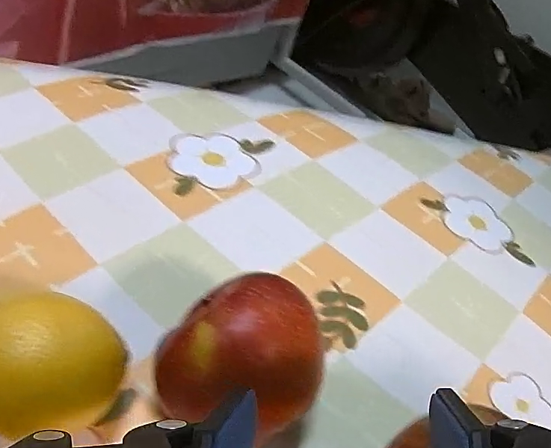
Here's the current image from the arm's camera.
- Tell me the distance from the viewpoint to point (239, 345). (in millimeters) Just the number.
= 187
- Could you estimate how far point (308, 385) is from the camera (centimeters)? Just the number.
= 19.7
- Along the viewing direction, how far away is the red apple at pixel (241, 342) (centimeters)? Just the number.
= 18.7
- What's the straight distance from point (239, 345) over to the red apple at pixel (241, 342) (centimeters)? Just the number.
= 0.1
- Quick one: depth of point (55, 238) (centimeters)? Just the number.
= 26.9
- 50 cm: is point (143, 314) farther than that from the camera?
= no
